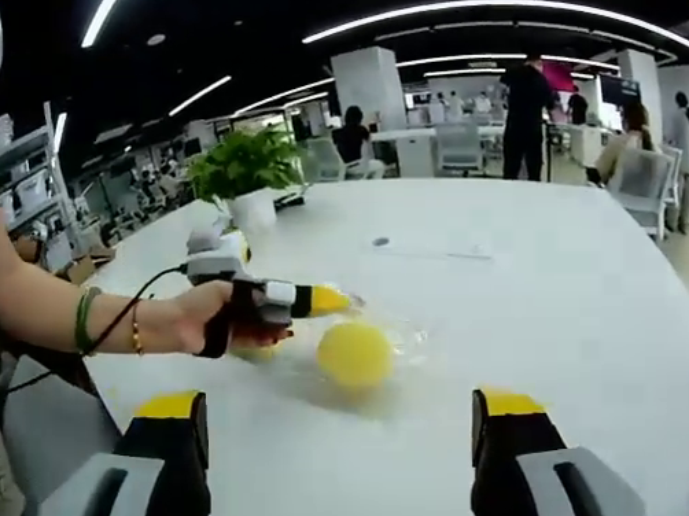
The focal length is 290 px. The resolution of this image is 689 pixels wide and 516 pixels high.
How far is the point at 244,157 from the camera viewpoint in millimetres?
768

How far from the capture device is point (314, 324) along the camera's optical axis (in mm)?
429

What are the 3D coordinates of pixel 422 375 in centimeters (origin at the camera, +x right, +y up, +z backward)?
(9.0, -13.5, -30.6)

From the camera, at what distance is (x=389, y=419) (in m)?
0.263

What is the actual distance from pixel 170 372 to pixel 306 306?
275 mm

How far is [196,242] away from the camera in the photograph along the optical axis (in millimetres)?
299

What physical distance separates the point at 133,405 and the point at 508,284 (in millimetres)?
619

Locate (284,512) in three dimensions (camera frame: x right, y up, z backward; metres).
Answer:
(-0.053, -0.228, -0.181)

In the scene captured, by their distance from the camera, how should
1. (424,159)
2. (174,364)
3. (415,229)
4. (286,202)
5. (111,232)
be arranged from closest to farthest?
(174,364) → (415,229) → (286,202) → (424,159) → (111,232)

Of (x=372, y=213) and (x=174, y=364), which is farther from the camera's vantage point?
(x=372, y=213)

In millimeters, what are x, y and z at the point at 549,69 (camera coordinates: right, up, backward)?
(2171, 2023, -1987)

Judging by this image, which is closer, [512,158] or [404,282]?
[404,282]

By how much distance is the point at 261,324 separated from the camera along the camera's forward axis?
11.87 inches

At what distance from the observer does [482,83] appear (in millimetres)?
4783

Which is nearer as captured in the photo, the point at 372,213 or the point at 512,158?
the point at 372,213

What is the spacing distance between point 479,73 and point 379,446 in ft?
21.902

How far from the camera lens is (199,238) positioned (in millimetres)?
299

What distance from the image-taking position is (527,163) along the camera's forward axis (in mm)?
2195

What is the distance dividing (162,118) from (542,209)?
646.7cm

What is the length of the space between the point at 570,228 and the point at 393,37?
5.752m

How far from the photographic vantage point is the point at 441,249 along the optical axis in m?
0.564

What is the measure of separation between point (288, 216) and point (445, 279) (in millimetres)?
645

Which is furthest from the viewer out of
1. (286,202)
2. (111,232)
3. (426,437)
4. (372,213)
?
(111,232)
